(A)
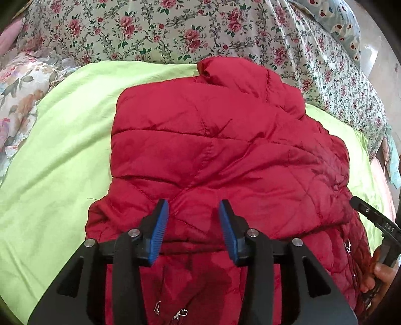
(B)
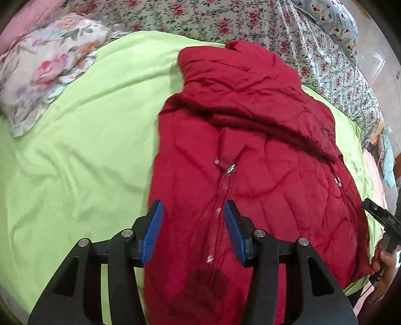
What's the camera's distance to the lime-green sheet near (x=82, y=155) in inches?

Roughly 6.9 inches.

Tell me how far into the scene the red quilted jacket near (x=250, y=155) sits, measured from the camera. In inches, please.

Estimated at 8.1 inches.

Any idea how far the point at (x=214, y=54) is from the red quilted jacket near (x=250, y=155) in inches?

I get 7.3 inches.

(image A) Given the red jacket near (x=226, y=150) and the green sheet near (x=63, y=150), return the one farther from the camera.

It's the green sheet.

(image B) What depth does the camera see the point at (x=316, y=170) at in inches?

9.5 inches.

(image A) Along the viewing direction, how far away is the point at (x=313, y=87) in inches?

About 12.7 inches.

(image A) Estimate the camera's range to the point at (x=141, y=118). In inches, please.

I'd say 5.3 inches.

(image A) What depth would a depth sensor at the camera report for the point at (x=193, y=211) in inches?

Roughly 4.6 inches from the viewpoint.

